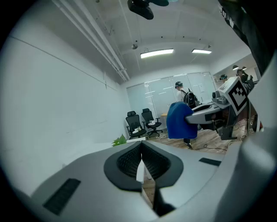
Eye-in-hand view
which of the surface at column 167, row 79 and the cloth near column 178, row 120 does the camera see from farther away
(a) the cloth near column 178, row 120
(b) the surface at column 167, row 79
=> b
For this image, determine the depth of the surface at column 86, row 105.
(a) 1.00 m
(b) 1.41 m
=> a
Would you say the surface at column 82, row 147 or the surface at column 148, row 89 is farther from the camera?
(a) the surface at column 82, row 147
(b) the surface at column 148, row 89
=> b
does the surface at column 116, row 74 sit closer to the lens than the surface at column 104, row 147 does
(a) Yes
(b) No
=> b
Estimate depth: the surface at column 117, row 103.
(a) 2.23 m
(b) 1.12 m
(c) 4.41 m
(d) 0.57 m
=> a
